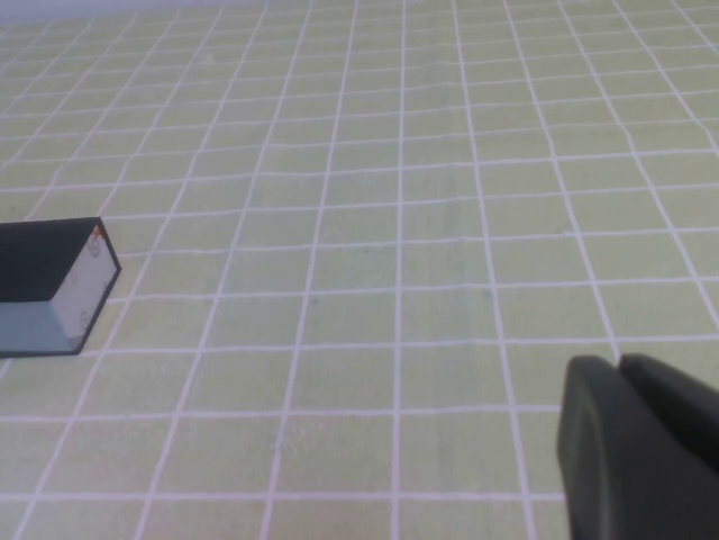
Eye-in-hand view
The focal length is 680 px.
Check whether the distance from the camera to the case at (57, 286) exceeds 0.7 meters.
No
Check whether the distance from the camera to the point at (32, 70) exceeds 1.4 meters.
No
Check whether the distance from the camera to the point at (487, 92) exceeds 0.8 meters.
No
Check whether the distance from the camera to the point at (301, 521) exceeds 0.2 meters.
Yes
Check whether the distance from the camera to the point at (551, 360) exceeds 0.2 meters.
Yes
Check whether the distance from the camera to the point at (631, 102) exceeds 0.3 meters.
Yes
